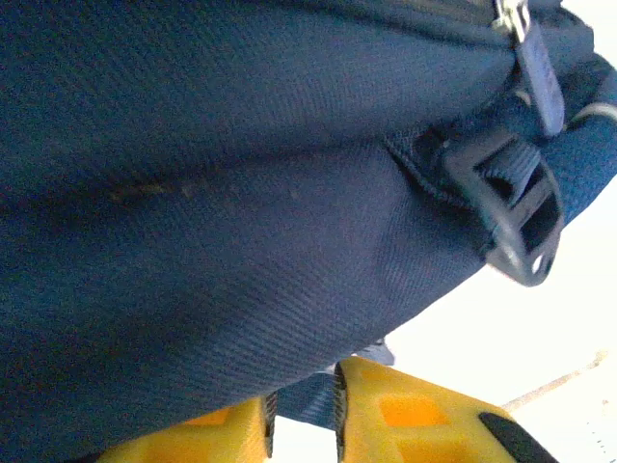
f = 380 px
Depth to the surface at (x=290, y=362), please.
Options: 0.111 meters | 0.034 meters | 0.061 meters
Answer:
0.061 meters
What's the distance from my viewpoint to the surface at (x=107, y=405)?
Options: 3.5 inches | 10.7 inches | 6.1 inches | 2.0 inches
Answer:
2.0 inches
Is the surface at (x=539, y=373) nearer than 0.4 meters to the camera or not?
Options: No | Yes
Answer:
Yes
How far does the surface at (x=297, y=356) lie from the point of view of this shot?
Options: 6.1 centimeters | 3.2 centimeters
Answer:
6.1 centimeters
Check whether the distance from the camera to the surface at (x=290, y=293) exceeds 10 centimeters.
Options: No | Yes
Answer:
No
